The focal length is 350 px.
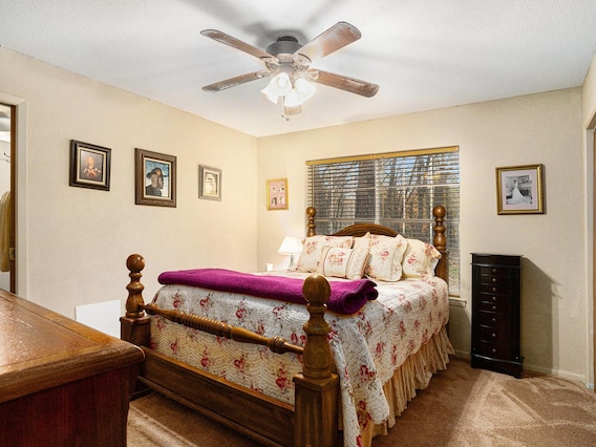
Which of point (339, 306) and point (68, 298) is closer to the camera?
point (339, 306)

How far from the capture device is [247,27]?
86.0 inches

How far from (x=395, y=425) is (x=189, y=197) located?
2.86 metres

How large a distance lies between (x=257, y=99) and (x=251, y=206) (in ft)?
5.55

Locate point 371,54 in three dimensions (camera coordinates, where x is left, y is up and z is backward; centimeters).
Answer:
(-52, 118, -248)

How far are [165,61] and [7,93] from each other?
109 cm

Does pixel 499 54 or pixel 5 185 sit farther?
pixel 5 185

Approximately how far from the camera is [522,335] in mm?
3171

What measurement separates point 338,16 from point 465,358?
3.09 m

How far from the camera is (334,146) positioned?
4.22 meters

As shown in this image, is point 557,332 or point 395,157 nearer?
point 557,332

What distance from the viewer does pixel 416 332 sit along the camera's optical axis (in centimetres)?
243

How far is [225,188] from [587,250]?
11.7ft

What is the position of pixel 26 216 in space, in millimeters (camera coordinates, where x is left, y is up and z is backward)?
(1947, 49, -2513)

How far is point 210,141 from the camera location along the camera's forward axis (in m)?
4.09

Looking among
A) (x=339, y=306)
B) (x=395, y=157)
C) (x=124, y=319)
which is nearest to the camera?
(x=339, y=306)

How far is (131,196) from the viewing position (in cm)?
325

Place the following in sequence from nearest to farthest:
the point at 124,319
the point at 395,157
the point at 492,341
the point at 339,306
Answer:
the point at 339,306 < the point at 124,319 < the point at 492,341 < the point at 395,157

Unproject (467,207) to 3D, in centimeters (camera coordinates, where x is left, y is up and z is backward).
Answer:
(-164, 16, -346)

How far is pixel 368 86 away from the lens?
2310 mm

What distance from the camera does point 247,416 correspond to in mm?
1828

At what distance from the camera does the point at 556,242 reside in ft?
10.0

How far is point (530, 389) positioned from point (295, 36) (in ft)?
10.00
